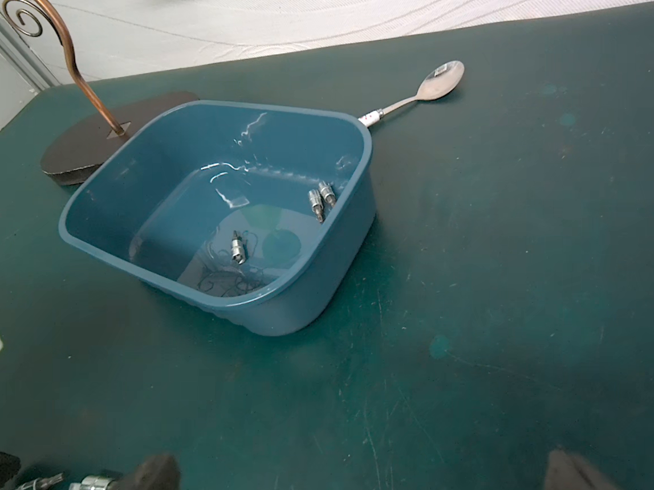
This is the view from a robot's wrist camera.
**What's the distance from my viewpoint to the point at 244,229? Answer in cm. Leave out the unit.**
35.3

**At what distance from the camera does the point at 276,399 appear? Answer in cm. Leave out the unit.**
24.8

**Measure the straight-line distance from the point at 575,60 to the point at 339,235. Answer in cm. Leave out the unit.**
31.5

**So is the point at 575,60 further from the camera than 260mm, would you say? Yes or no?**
yes

